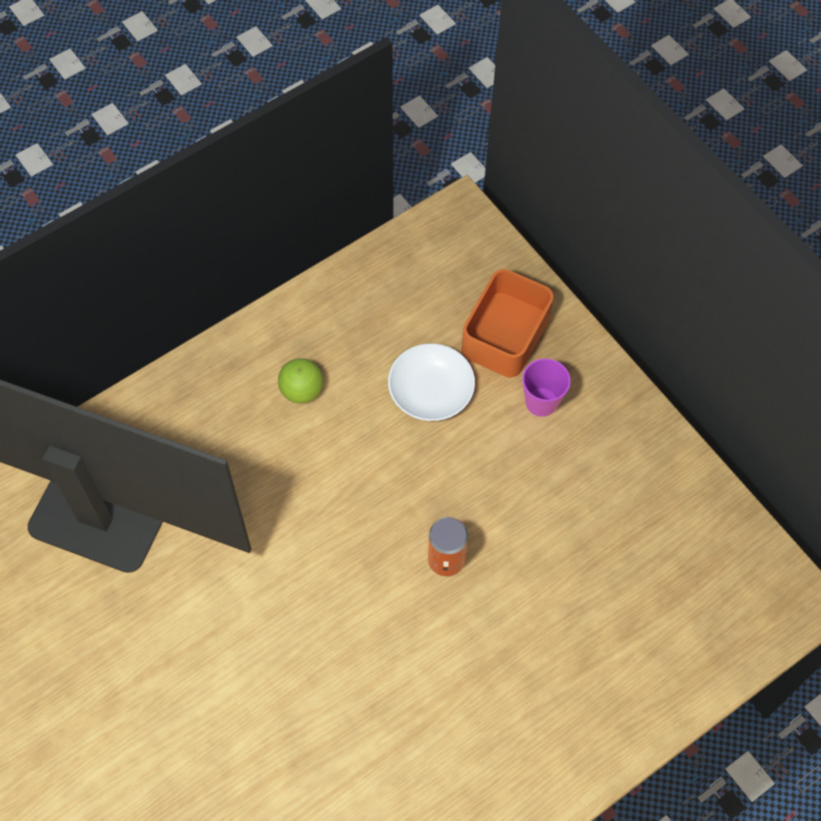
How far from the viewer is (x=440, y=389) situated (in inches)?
99.94

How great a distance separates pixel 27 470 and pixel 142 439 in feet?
1.444

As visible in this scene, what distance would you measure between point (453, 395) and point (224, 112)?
1.710m

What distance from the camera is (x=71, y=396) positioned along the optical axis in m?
3.022

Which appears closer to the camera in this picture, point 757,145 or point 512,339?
point 512,339

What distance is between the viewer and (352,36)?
13.226 feet

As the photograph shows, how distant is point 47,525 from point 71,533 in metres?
0.046

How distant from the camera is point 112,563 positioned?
2.379m

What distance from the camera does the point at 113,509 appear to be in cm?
242.3

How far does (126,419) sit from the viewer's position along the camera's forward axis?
98.88 inches

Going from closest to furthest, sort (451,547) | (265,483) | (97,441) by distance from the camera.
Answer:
1. (97,441)
2. (451,547)
3. (265,483)

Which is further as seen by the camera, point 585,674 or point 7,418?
point 585,674

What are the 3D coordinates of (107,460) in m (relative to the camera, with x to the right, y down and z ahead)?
(-0.473, 0.079, 2.145)

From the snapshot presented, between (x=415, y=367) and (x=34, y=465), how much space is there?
0.708 meters

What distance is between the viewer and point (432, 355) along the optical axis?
2.556 meters

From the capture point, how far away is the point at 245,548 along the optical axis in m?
2.279

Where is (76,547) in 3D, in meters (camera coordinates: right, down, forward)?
(-0.581, 0.238, 2.391)

